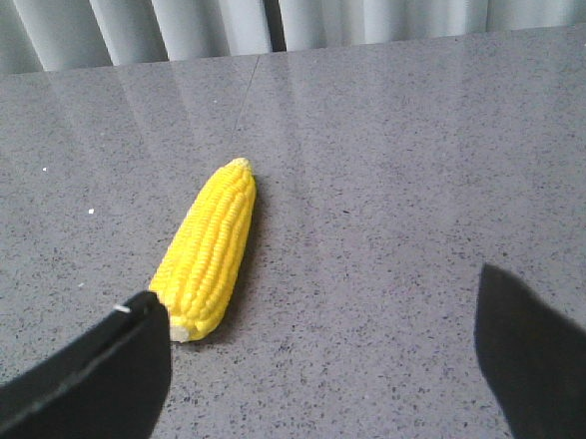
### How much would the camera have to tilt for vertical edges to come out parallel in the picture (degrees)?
40

